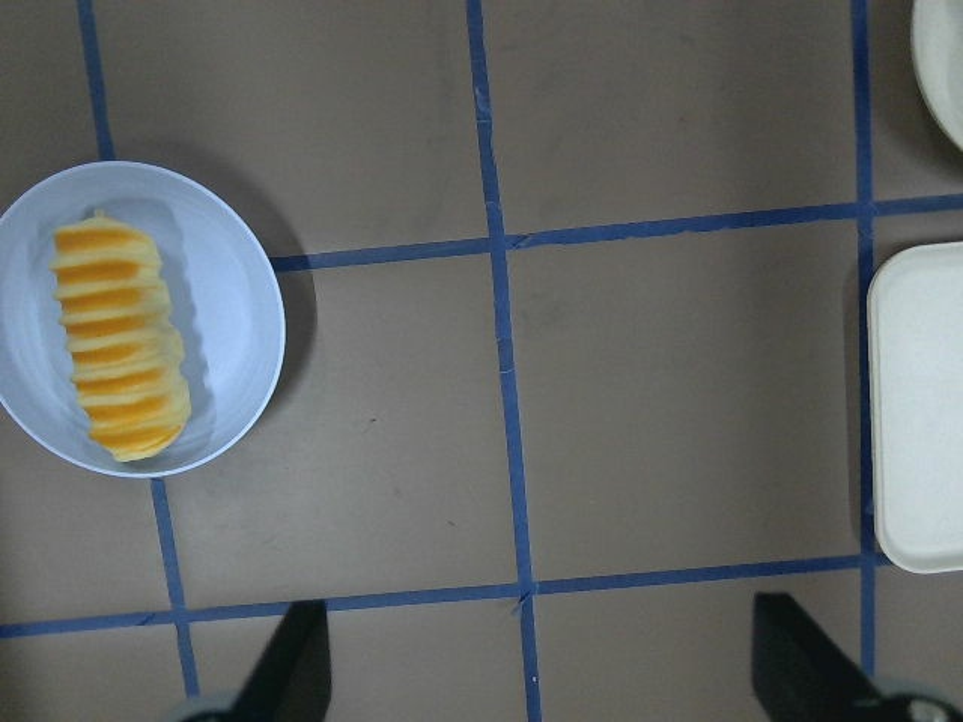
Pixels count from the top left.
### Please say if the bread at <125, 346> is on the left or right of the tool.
left

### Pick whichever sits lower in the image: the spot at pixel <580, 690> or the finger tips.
the spot at pixel <580, 690>

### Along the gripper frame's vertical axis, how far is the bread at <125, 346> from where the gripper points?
0.037 m up

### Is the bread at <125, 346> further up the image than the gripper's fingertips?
yes

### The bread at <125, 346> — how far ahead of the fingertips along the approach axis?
about 0.270 m

